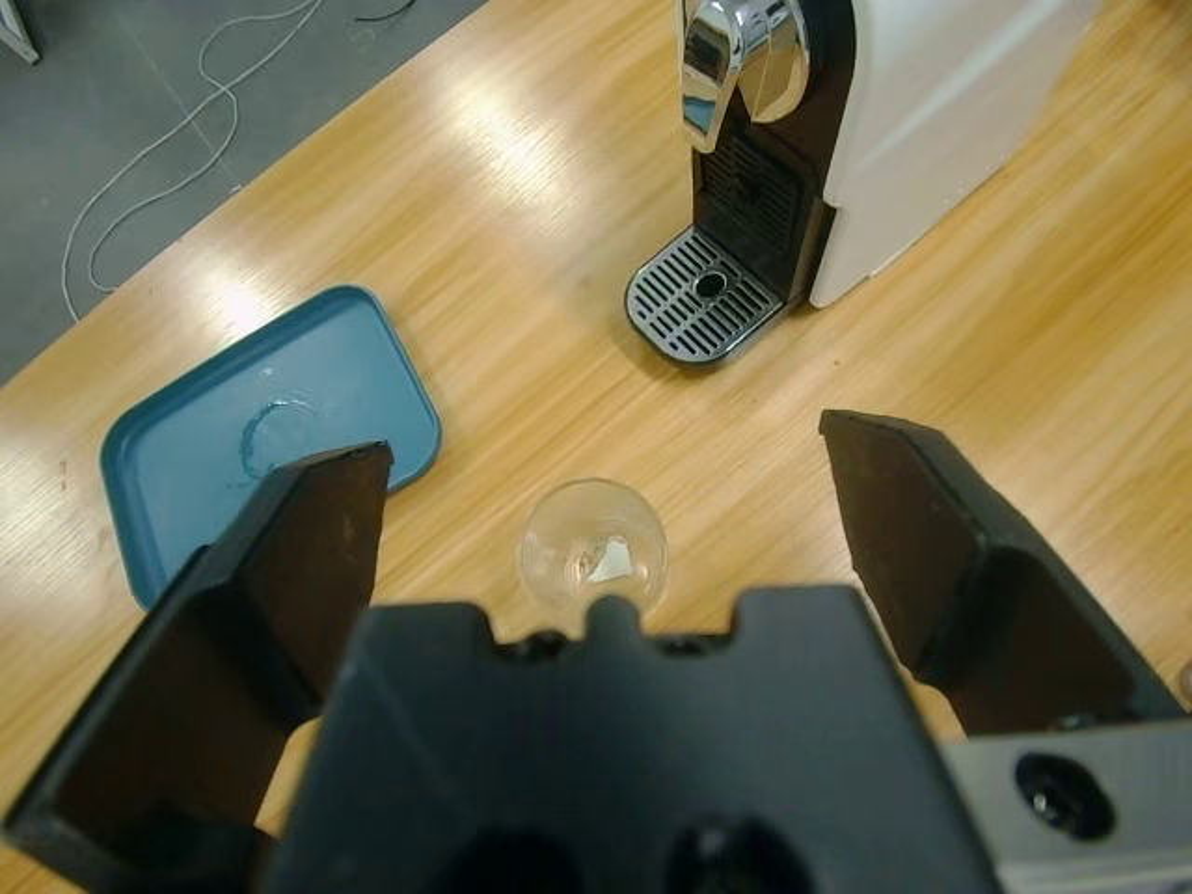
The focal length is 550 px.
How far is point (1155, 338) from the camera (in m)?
0.32
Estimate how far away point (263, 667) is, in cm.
7.9
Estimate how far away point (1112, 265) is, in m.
0.34
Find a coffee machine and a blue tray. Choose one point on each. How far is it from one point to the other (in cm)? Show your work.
Coffee machine: at (842, 120), depth ~ 21.4 cm
Blue tray: at (325, 380), depth ~ 40.3 cm
Difference in the image plane ~ 30.5 cm
Depth difference = 40.3 - 21.4 = 18.9 cm
Straight-line distance = sqrt(difference in the image plane**2 + depth difference**2) = sqrt(30.5**2 + 18.9**2) = 35.9 cm
